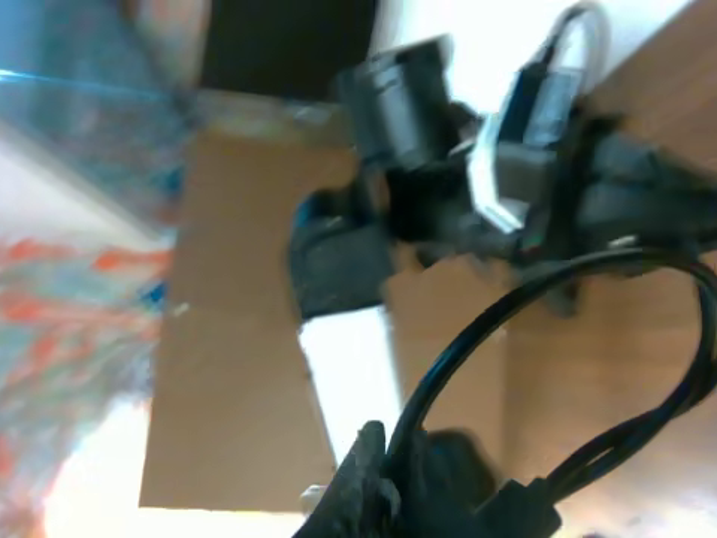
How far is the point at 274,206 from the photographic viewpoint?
3.611 feet

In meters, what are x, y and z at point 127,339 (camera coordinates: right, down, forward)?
(-1.113, 0.345, 2.450)

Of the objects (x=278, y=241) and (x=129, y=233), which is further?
(x=129, y=233)

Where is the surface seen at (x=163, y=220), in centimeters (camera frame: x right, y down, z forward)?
(-94.2, -23.7, 244.9)

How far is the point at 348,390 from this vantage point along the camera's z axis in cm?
33.0

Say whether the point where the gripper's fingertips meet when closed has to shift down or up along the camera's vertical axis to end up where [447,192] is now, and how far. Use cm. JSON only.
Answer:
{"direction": "up", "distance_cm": 8.0}

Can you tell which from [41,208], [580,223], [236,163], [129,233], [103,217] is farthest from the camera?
[129,233]

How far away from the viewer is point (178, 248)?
42.43 inches

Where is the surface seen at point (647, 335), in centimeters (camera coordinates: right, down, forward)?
(39.6, 9.1, 63.0)

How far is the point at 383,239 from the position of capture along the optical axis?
11.28 inches

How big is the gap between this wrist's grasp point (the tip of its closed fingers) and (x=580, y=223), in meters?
0.161

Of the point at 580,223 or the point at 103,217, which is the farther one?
the point at 103,217

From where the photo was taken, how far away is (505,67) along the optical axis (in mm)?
795

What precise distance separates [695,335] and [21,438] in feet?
8.775

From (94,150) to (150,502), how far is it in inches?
50.95

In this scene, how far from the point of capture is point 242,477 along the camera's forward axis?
3.278 feet

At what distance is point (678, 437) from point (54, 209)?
2.181 m

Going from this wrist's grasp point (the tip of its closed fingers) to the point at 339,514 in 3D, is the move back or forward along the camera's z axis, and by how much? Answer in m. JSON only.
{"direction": "back", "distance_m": 0.035}

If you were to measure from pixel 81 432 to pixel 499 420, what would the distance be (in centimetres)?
206.2

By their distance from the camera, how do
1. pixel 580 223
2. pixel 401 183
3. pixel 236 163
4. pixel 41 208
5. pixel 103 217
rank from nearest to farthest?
1. pixel 580 223
2. pixel 401 183
3. pixel 236 163
4. pixel 41 208
5. pixel 103 217

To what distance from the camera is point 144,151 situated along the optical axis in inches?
88.45

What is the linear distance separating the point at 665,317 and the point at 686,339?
45 millimetres

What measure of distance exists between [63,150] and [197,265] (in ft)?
2.730

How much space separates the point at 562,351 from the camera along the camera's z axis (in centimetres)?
85.0

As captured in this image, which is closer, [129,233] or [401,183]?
[401,183]

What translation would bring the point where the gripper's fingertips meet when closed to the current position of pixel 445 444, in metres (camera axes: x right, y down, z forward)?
(0.073, 0.126, 0.343)

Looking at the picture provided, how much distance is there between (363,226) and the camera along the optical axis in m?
0.290
